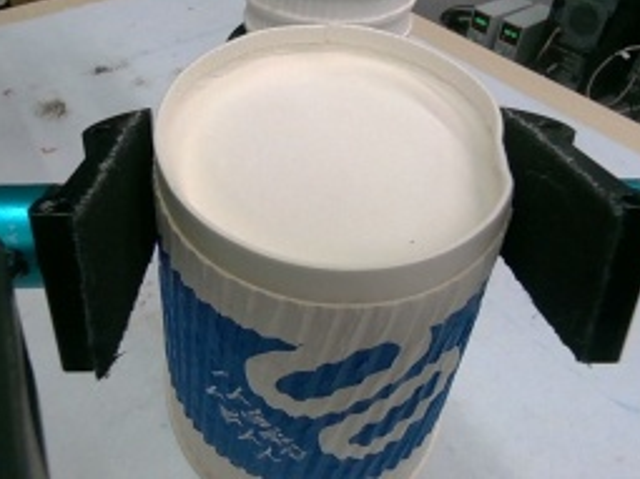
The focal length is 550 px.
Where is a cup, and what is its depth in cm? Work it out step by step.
Position in the image: (332, 179)
Edge pixels: (163, 256), (499, 246)
Apparent size = √((499 - 163)² + (256 - 246)²) = 336 px
Actual size ≈ 5.3 cm
Depth = focal length · actual size / apparent size = 550 · 5.3 / 336 = 8.7 cm
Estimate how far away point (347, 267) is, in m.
0.07
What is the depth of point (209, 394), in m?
0.10
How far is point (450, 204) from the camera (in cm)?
8.7
